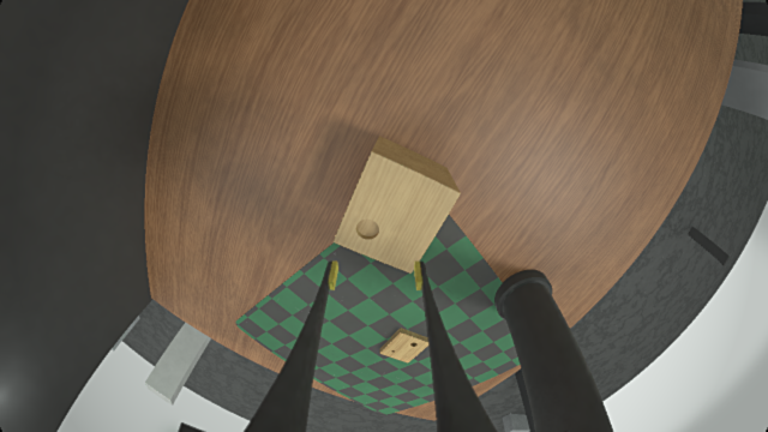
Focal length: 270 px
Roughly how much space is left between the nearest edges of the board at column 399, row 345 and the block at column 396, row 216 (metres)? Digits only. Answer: 0.172
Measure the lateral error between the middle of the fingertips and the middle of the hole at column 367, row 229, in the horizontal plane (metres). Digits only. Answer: 0.041
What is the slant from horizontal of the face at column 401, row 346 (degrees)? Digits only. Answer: 0
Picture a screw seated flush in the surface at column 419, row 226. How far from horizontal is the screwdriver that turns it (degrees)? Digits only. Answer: 90
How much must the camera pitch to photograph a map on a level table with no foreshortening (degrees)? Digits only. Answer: 26
